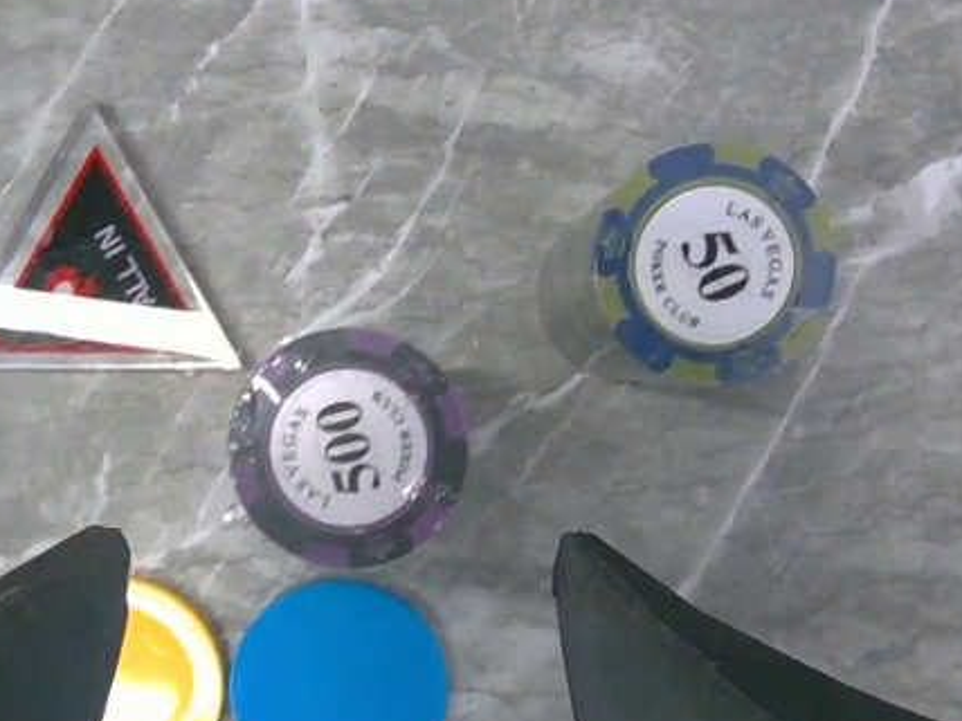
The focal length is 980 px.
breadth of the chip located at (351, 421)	3.9 centimetres
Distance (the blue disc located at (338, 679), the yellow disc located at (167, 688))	4.0 centimetres
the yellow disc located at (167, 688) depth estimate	22.5 centimetres
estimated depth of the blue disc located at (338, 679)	22.4 centimetres
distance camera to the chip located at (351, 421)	16.1 centimetres
